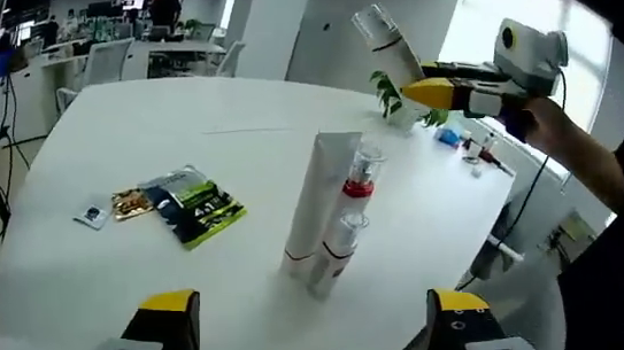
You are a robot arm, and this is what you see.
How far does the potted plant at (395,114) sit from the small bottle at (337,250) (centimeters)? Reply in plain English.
Measured in 3D, the distance from the small bottle at (337,250) to the potted plant at (395,114) is 94.5 cm.
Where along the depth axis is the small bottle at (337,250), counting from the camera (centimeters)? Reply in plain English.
The depth at the small bottle at (337,250) is 23.2 cm.
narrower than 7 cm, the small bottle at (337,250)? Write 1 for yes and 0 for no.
1
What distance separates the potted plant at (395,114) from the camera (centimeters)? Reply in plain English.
In this image, the depth of the potted plant at (395,114) is roughly 102.7 cm.
